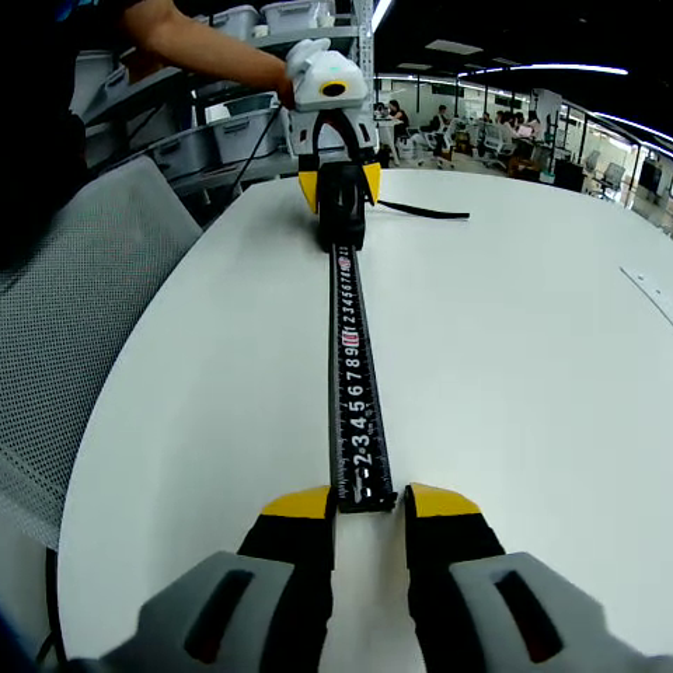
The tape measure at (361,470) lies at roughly 0.12 meters from the camera.
